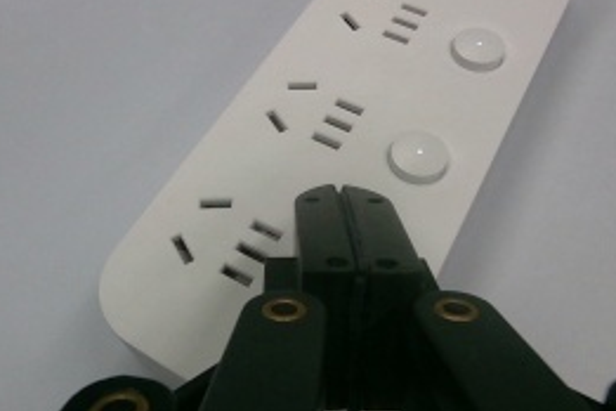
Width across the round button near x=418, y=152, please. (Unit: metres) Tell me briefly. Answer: The round button near x=418, y=152: about 0.016 m.
